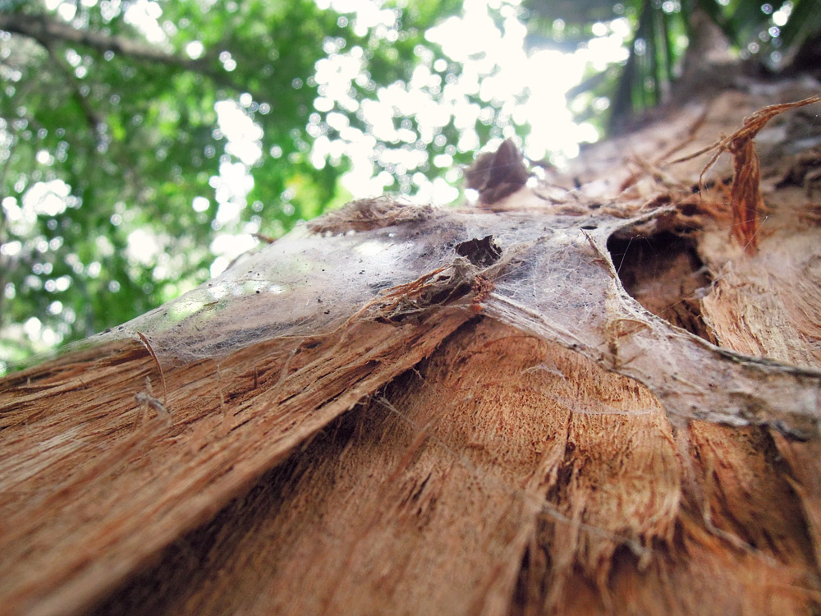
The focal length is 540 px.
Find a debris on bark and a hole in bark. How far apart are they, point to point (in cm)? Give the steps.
Debris on bark: at (497, 173), depth ≈ 25.6 cm
Hole in bark: at (663, 277), depth ≈ 17.4 cm
Offset in the image plane ≈ 6.7 cm
Depth offset = 25.6 - 17.4 = 8.2 cm
Total distance = sqrt(offset in the image plane^2 + depth offset^2) = sqrt(6.7^2 + 8.2^2) = 10.6 cm
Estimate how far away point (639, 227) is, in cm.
17.5
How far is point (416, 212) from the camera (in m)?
0.190
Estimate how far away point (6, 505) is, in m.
0.106
